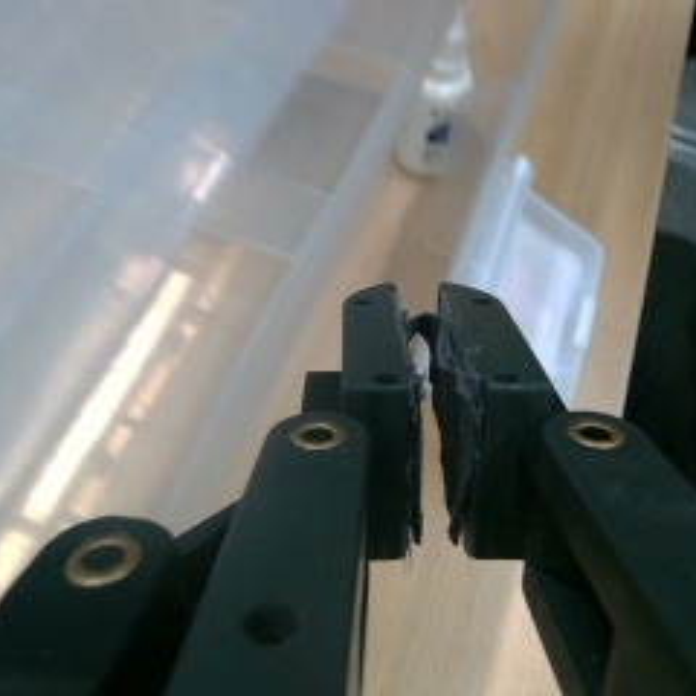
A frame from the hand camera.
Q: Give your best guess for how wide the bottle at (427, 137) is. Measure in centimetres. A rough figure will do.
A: 2 centimetres
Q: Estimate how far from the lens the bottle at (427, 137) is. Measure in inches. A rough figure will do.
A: 12 inches
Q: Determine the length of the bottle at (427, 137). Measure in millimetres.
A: 63 millimetres
